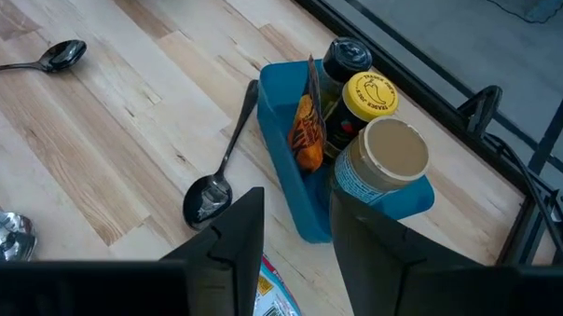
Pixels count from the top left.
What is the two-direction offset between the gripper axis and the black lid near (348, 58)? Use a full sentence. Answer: The alignment correction needed for the black lid near (348, 58) in the gripper frame is 0.063m right and 0.036m up.
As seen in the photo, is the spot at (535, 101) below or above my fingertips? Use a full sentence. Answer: The spot at (535, 101) appears above the fingertips in the photo.
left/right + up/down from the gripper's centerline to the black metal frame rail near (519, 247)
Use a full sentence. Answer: Aligning the claw with the black metal frame rail near (519, 247) in the gripper's frame takes 0.271m right and 0.167m down.
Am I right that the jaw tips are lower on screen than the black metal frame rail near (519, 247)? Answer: No.
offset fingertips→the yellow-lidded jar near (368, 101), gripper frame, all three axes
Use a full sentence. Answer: Using the gripper's own axes, the move from the fingertips to the yellow-lidded jar near (368, 101) is 0.074m right, 0.003m up and 0.164m forward.
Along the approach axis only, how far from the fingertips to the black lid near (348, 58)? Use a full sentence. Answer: The gripper's remaining advance to be level with the black lid near (348, 58) is 0.206m.
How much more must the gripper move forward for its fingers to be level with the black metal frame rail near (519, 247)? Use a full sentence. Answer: The approach-axis offset between the TCP and the black metal frame rail near (519, 247) is 0.185m.
